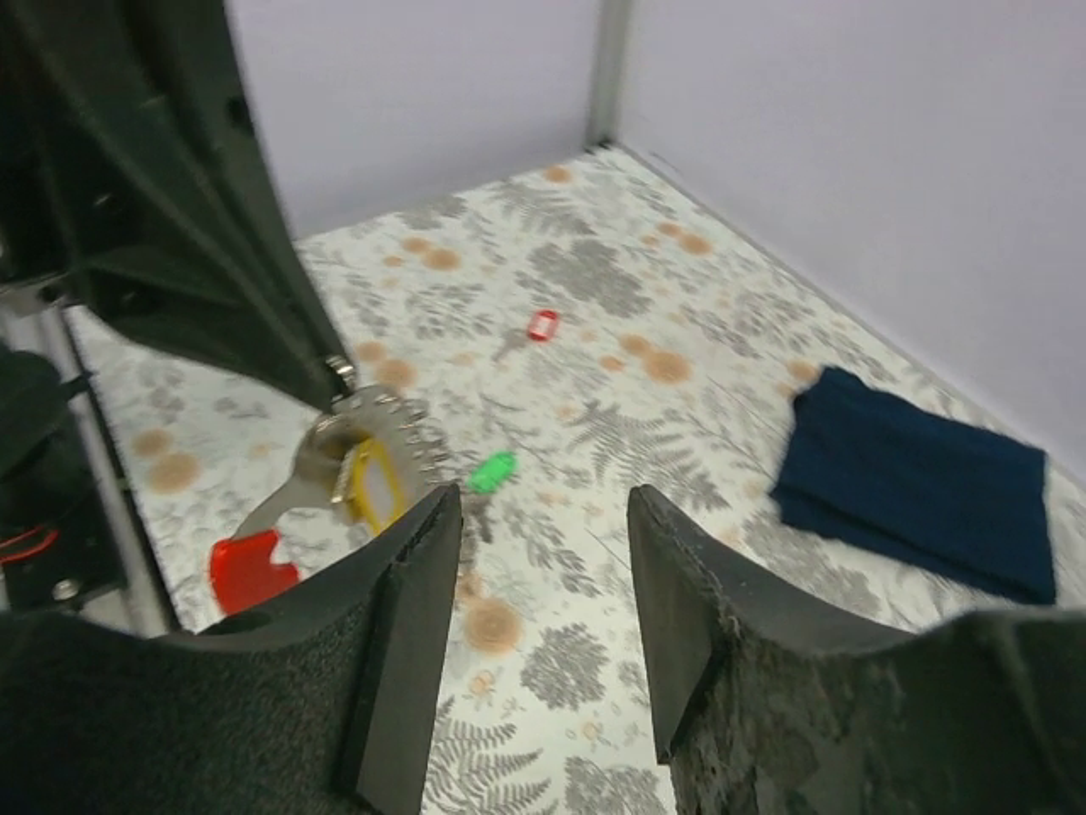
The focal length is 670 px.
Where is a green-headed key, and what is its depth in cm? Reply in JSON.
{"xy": [492, 472], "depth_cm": 55.6}
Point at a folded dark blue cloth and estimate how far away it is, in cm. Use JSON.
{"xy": [910, 474], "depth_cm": 56.4}
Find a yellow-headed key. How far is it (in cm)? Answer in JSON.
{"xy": [369, 483], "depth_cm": 19.9}
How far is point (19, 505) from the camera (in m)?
0.461
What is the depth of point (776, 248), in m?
0.808
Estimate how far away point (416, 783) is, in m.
0.101
